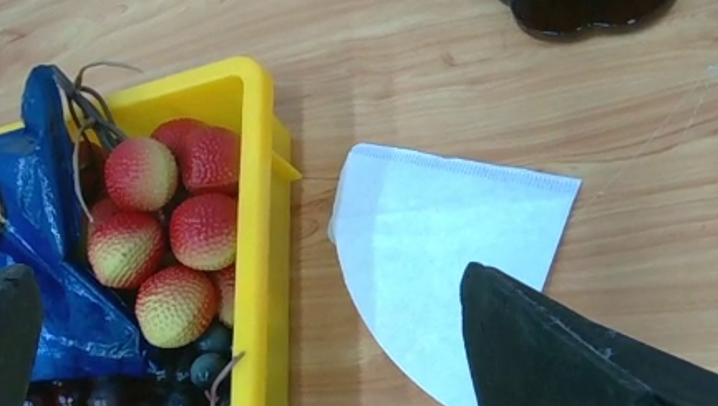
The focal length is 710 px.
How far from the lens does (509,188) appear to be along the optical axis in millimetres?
345

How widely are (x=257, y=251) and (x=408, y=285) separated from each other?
0.074 m

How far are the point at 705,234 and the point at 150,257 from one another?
0.236 m

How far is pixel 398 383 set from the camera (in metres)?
0.334

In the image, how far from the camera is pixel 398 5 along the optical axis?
407 mm

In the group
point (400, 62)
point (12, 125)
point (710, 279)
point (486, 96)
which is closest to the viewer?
point (710, 279)

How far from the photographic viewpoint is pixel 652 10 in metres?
0.342

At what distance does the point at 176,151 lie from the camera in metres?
0.348

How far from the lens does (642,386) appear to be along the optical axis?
0.288 ft

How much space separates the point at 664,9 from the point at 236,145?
0.683 ft

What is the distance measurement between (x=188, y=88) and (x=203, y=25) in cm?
11.4

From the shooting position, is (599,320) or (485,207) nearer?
(599,320)

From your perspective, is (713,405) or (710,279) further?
(710,279)

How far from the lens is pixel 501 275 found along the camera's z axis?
0.445ft

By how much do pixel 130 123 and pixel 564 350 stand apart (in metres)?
0.327

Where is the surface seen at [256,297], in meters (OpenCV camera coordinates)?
(-0.045, 0.041, 0.307)

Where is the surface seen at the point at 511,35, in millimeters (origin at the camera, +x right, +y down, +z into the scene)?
(76, -85, 375)

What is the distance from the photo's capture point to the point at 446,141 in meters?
0.367

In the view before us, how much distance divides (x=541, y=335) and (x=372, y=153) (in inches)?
10.60

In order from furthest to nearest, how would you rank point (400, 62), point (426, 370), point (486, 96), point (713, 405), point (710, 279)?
point (400, 62) → point (486, 96) → point (426, 370) → point (710, 279) → point (713, 405)

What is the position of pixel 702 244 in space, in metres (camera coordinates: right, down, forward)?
(0.136, 0.017, 0.310)

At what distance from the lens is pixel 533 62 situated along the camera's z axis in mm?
365

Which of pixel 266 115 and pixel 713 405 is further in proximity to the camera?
pixel 266 115
